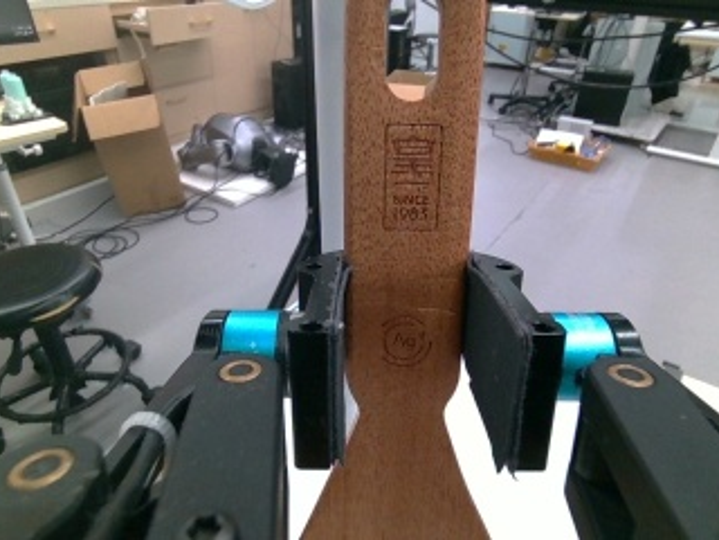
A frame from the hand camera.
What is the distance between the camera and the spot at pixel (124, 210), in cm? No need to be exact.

Roughly 219 centimetres.

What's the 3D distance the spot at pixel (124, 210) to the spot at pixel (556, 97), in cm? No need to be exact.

It comes to 296 centimetres.

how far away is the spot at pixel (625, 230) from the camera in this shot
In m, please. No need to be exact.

2.18 metres from the camera.

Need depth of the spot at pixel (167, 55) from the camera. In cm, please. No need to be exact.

Roughly 255 centimetres.

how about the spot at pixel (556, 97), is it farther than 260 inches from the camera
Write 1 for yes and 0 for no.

0

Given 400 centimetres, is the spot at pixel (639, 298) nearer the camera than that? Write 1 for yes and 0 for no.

1

